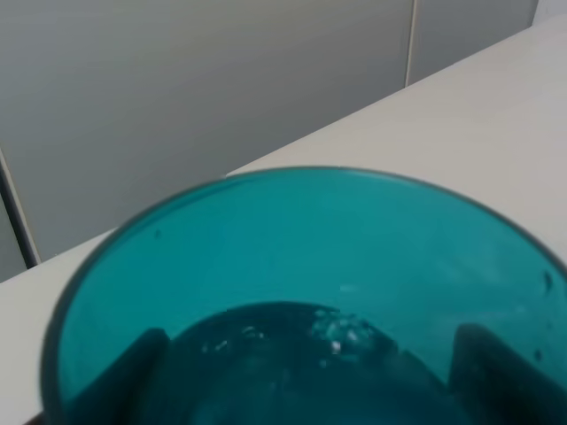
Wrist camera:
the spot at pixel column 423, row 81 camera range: 394 mm
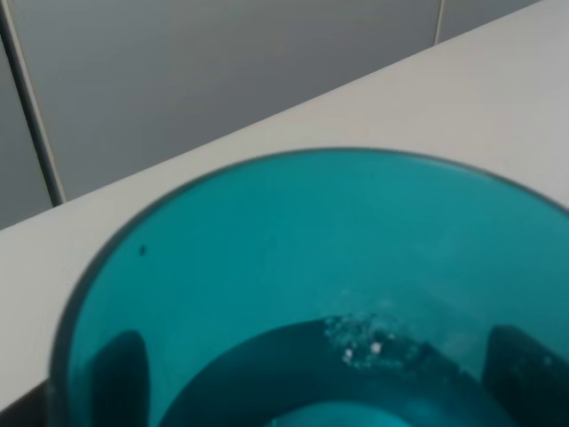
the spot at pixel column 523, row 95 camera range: 323 mm
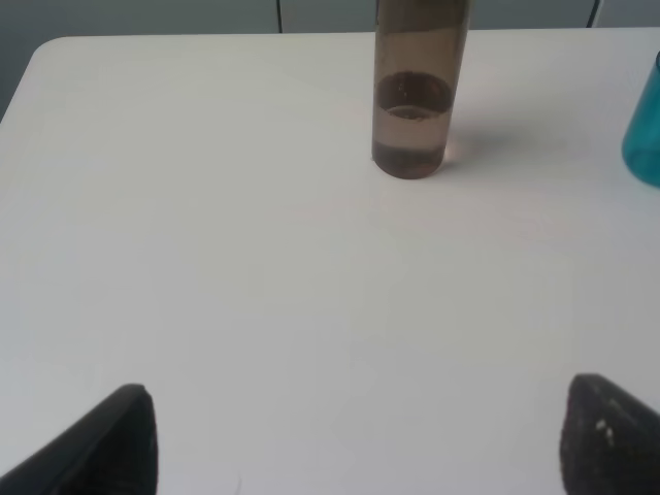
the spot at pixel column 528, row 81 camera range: 597 mm
